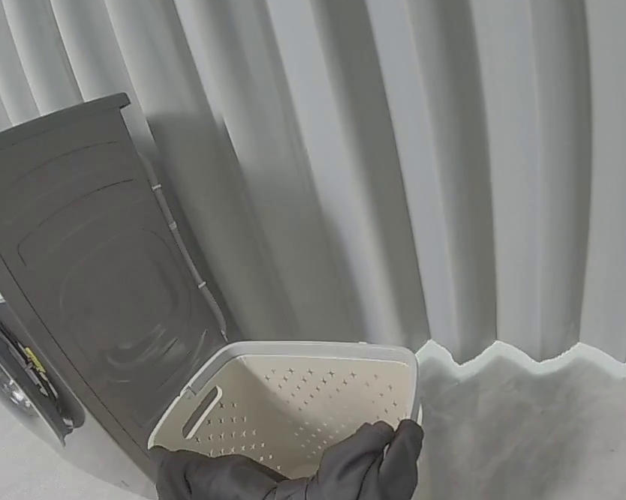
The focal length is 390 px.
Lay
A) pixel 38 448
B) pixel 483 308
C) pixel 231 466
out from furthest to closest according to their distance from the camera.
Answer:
pixel 38 448 → pixel 483 308 → pixel 231 466

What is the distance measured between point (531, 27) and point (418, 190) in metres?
0.37

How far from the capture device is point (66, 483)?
3.153 feet

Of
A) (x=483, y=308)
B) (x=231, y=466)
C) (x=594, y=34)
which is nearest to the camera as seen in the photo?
(x=231, y=466)

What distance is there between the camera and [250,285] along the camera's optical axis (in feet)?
3.52

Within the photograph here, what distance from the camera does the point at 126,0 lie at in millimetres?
802

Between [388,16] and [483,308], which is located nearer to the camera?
[388,16]

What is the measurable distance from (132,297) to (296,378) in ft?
1.20

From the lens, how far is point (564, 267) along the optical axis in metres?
0.71

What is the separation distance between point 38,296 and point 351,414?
22.40 inches

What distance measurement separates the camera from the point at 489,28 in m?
0.62

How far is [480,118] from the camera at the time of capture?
0.70 meters

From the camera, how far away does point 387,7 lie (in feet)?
2.16

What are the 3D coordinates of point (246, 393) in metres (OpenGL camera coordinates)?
(-0.128, -0.259, -0.690)

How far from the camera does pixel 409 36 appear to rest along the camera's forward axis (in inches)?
25.08

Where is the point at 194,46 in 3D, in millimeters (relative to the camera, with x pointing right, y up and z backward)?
(-269, 457, -839)

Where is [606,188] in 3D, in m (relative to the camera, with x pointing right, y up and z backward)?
(0.560, 0.143, -0.638)

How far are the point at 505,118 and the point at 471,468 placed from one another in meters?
0.68

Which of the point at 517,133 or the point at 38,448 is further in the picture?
the point at 38,448

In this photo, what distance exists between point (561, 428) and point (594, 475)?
5.19 inches

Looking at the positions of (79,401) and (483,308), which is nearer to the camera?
(79,401)

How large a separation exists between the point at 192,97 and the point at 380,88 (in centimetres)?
44.4

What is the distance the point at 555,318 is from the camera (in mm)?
760
